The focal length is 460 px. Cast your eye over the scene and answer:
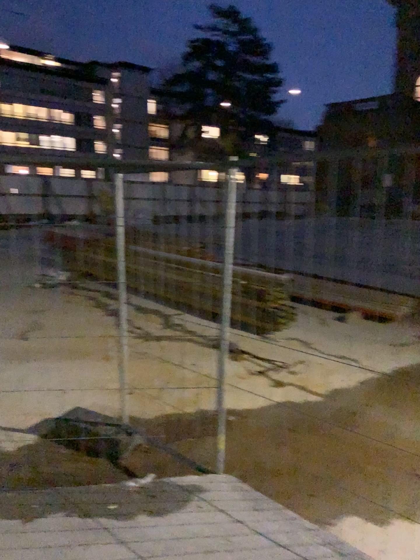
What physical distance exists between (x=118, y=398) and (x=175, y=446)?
0.83 meters

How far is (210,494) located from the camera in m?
2.40

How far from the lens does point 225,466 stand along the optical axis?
3131mm

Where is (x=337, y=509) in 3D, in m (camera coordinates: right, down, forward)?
(0.73, 1.36, 2.67)

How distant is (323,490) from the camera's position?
285 cm

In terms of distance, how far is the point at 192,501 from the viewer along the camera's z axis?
2.36m

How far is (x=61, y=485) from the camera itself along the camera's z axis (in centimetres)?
260

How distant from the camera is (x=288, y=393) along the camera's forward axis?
4227 mm

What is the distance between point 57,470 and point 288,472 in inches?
57.4

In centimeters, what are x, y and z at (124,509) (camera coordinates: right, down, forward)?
(-42, 117, 231)

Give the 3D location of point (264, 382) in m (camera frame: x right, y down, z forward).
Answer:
(0.53, 1.03, 4.40)

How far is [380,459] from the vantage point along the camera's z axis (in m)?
3.22

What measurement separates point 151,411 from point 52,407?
812 mm

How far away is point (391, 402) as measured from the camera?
413cm

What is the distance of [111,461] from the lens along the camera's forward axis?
306 cm
